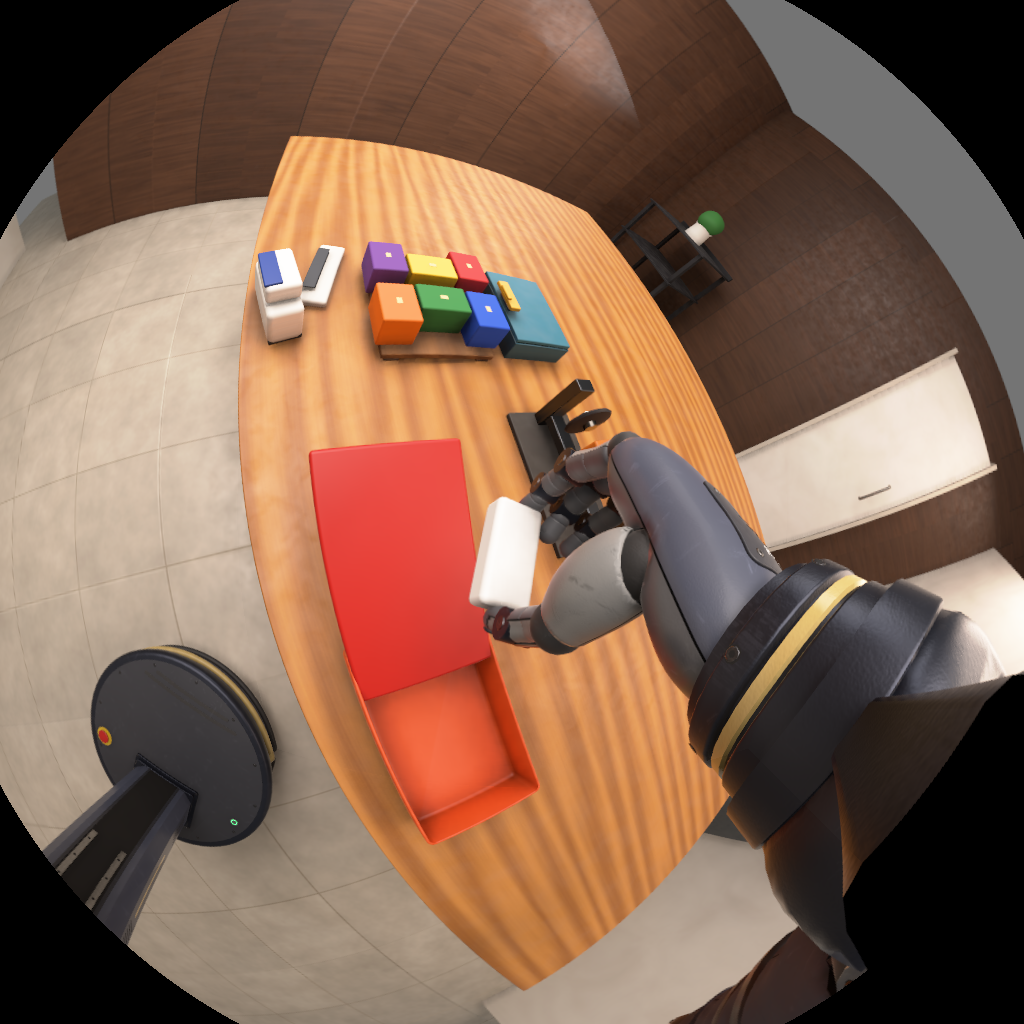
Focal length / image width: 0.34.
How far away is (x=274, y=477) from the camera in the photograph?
1.021ft

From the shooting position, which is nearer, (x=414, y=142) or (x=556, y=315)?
(x=556, y=315)

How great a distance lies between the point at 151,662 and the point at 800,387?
11.220 feet

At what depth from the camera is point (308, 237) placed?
1.320ft

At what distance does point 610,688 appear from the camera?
45.8 centimetres

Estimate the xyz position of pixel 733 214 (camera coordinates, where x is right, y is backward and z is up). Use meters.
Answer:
(1.781, -1.670, 2.392)

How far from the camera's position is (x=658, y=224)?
2.220m

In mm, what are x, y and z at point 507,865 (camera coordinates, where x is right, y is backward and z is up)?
(-6, -290, -463)

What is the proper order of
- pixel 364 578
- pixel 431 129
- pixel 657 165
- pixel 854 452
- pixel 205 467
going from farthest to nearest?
pixel 657 165 > pixel 854 452 > pixel 431 129 > pixel 205 467 > pixel 364 578

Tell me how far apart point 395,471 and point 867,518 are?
105.03 inches

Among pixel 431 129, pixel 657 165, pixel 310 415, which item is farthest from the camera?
pixel 657 165

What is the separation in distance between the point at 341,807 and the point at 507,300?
1394mm

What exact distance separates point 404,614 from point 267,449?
236mm

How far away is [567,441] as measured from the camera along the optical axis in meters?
0.494

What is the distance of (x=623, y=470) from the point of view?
0.379ft

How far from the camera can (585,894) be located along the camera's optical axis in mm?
313

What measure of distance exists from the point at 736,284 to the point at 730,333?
427 mm

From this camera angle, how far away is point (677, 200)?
197.4 centimetres

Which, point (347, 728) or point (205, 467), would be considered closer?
point (347, 728)

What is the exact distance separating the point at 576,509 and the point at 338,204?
2.574ft

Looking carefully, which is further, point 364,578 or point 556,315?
point 556,315

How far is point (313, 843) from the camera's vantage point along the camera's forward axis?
620 millimetres

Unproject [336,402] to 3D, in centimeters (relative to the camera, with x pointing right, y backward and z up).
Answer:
(-21.1, -37.1, 13.2)
